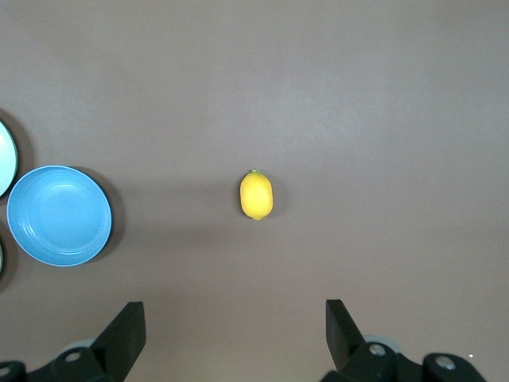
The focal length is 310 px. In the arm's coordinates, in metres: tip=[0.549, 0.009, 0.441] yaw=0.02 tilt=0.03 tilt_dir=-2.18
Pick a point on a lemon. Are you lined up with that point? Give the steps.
Lemon: pixel (257, 200)
Spot straight below the gripper: (251, 196)
Offset right in the image ≈ 0.011 m
Offset up in the image ≈ -0.008 m
Image right, in the arm's axes = (cos(yaw), sin(yaw)) = (cos(0.02), sin(0.02)) = (1.000, 0.020)
Image up, in the arm's axes = (-sin(yaw), cos(yaw)) = (-0.020, 1.000)
Move = offset right × image right + offset up × image up = 0.011 × (1.000, 0.020) + (-0.008) × (-0.020, 1.000) = (0.011, -0.008) m
New position = tip + move = (0.549, 0.009) + (0.011, -0.008) = (0.560, 0.001) m
Distance to move = √(0.011² + (-0.008)²) = 0.014 m
Lined up (within 0.02 m)? 0.014 < 0.02, so yes
